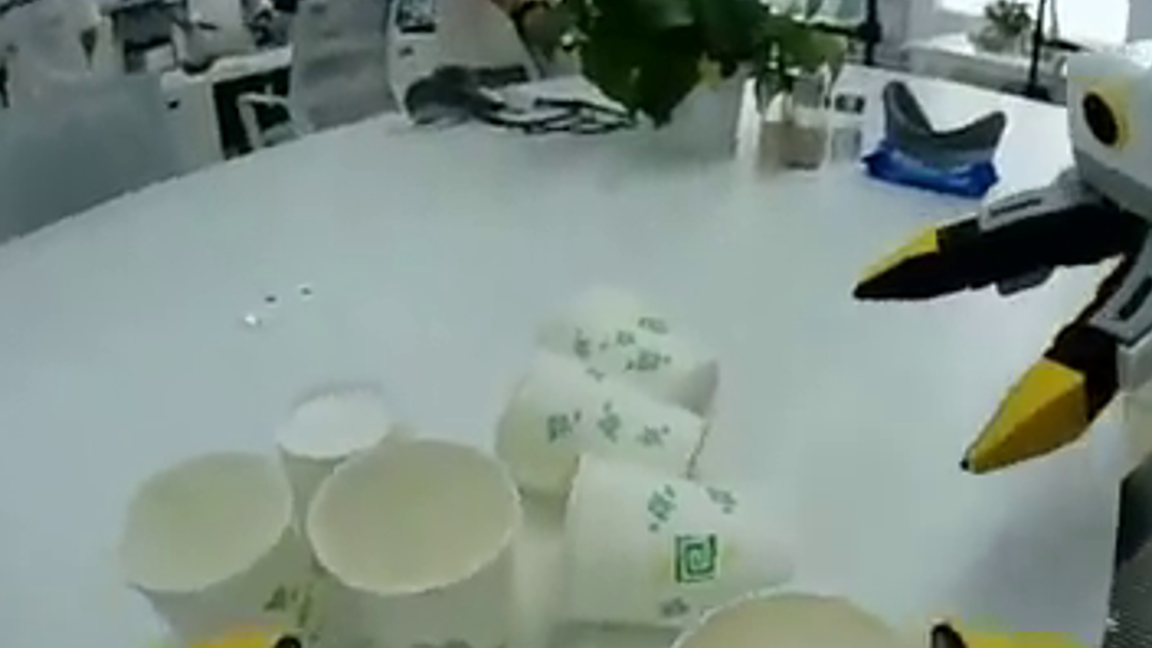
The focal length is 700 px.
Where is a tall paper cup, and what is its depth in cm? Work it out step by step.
Position in the image: (607, 332)
Edge pixels: (562, 312), (717, 374)
Size in pixels = √((717 - 562)² + (374 - 312)²) = 167 px
Real size ≈ 9.0 cm
Distance = focal length × real size / size in pixels = 700 × 9.0 / 167 = 37.7 cm
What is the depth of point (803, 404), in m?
0.409
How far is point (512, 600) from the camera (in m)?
0.224
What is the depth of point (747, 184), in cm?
80.5
